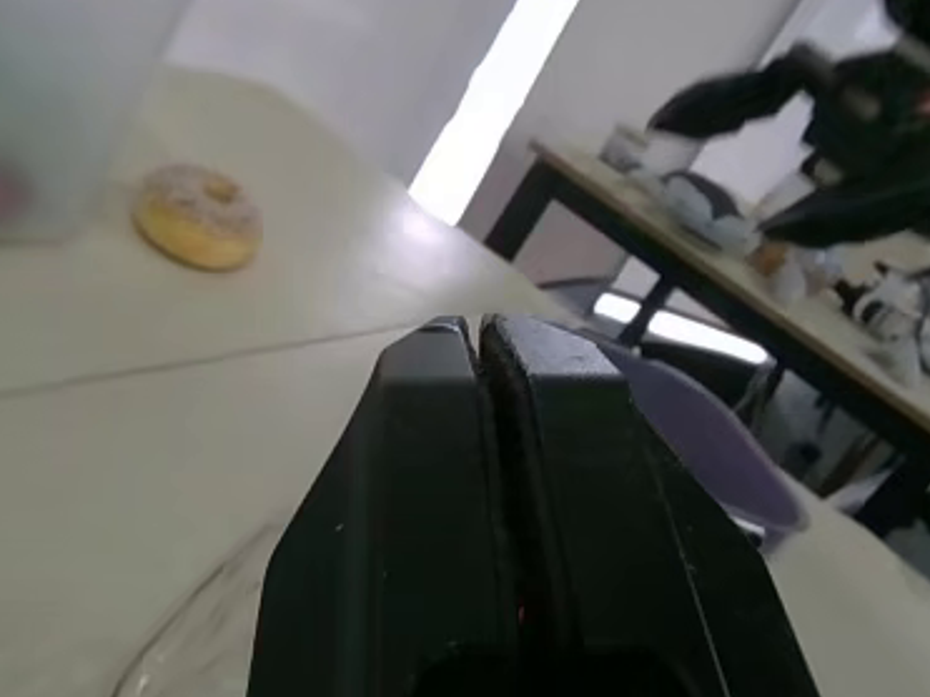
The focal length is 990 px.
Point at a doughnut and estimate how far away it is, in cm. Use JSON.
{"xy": [196, 211], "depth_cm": 55.8}
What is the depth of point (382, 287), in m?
0.681
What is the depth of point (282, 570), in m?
0.067
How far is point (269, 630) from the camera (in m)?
0.064
